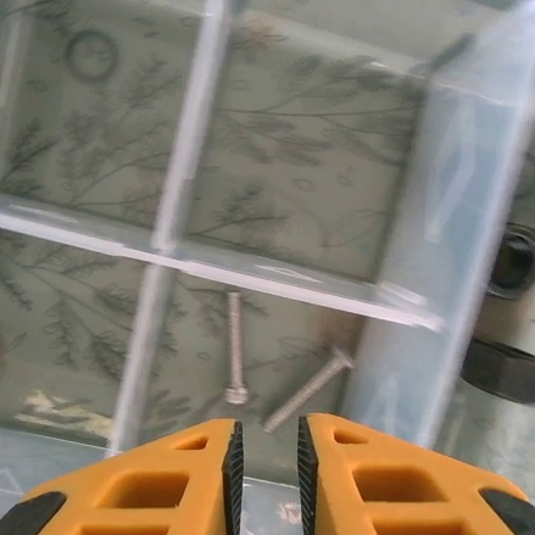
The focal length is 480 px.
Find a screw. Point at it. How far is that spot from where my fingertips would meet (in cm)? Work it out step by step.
Where the fingertips would meet: at (271, 439), depth ≈ 9.3 cm
Screw: at (341, 361), depth ≈ 16.0 cm
Ahead = object depth - fingertip depth = 16.0 - 9.3 = 6.7 cm
Right of the fingertips ≈ 2.5 cm
Down from the fingertips ≈ -0.1 cm
Straight-line distance = sqrt(ahead^2 + right^2 + down^2) = sqrt(6.7^2 + 2.5^2 + (-0.1)^2) = 7.2 cm
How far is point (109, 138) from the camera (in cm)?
14.8
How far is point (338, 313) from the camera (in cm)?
16.0
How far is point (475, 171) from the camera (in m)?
0.111
